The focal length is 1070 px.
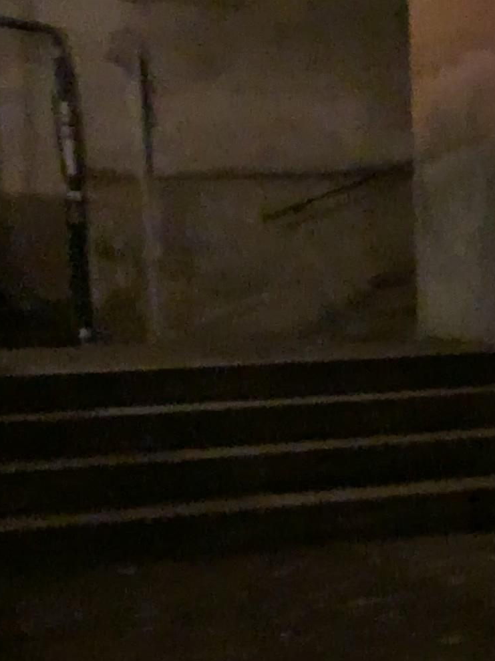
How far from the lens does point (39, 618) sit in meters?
2.77

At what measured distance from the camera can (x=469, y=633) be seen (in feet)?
7.89

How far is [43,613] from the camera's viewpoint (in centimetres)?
282

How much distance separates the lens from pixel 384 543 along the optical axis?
3.50 m

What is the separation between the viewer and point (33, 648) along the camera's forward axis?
8.20ft

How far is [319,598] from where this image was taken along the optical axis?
2.84 metres
